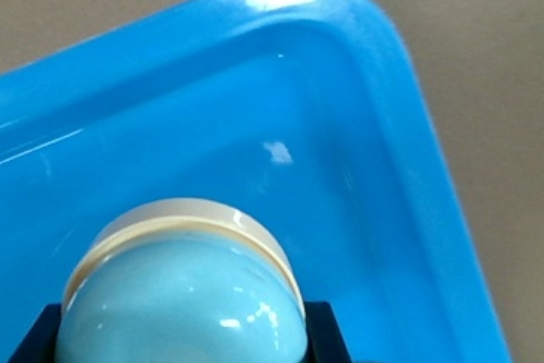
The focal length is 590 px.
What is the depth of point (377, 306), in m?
0.205
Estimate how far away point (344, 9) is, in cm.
16.0
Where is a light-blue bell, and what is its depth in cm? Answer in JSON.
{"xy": [186, 333], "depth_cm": 11.8}
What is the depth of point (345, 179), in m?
0.198
